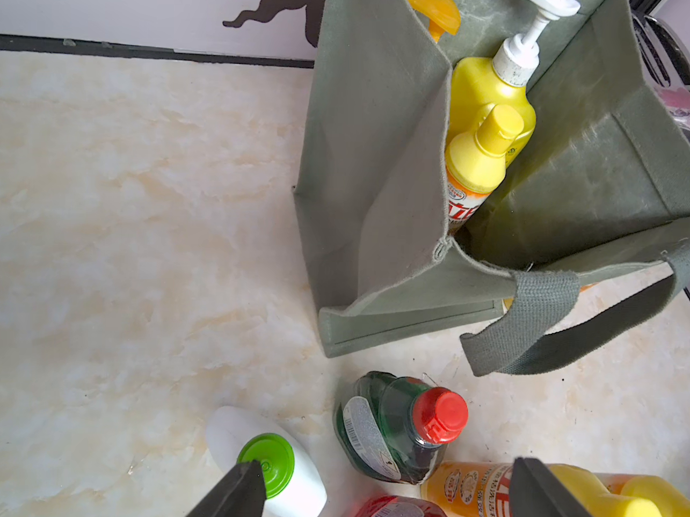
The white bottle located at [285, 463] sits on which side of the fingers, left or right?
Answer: For the white bottle located at [285, 463], it's left.
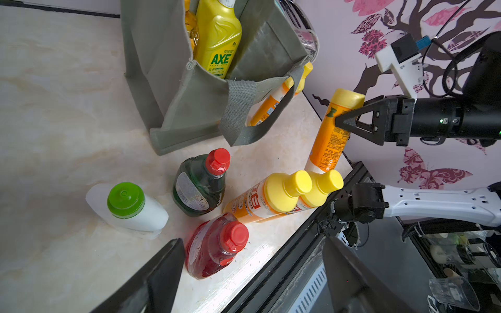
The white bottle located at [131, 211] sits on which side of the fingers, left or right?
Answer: For the white bottle located at [131, 211], it's left.
